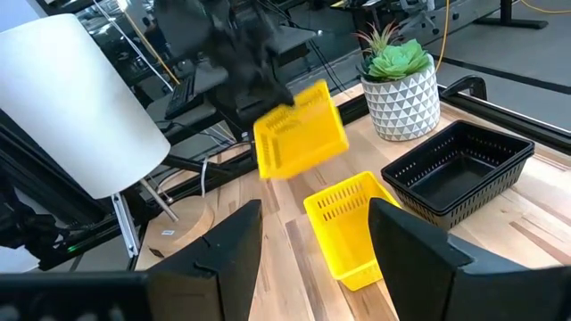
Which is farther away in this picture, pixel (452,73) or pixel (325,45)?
Pixel (325,45).
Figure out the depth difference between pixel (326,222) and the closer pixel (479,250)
39.9 cm.
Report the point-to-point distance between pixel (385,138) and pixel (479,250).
54.7 cm.
